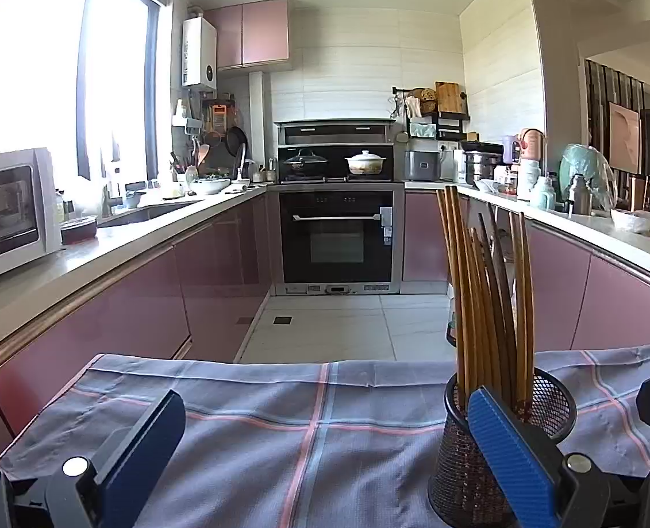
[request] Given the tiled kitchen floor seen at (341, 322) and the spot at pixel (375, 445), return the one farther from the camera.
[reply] The farther one is the tiled kitchen floor seen at (341, 322).
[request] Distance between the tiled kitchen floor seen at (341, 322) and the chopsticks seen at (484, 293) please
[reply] Straight line: 191.8cm.
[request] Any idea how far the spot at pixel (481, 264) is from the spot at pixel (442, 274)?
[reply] Around 237.2cm, point to point.
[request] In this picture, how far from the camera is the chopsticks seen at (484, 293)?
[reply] It's 22.7cm away.
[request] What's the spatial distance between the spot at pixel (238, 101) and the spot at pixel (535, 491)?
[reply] About 302.8cm apart.
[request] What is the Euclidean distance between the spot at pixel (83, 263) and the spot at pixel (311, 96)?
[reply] About 250.3cm apart.
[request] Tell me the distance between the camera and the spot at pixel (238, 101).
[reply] The depth is 263.7cm.
